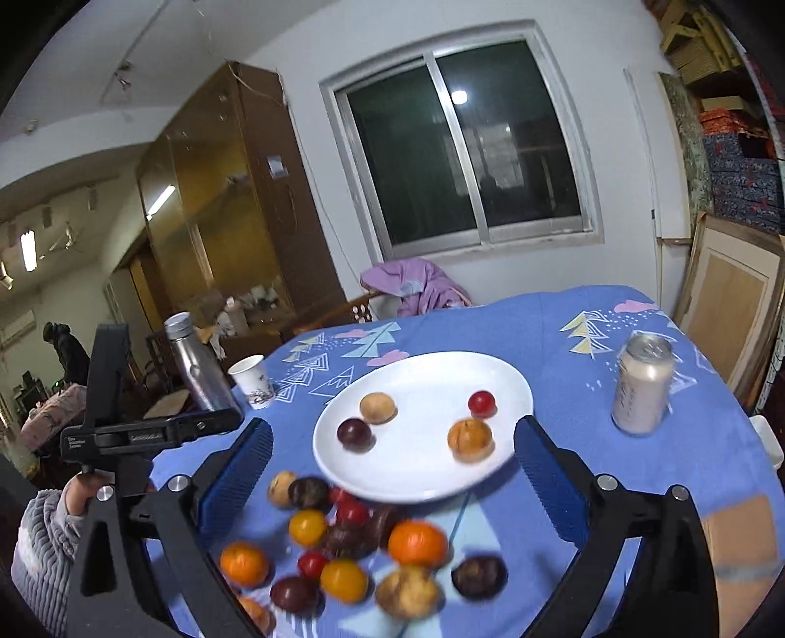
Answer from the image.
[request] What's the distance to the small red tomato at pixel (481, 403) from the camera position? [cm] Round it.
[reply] It's 32 cm away.
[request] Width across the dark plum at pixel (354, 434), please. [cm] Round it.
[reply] My estimate is 4 cm.
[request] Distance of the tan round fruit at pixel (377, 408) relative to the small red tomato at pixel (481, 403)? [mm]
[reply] approx 129 mm
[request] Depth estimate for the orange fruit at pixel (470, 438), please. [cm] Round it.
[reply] About 27 cm.
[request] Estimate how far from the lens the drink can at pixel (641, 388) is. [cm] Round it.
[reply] The drink can at pixel (641, 388) sits about 21 cm away.
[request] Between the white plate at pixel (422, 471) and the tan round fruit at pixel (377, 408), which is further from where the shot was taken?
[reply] The tan round fruit sits farther back.
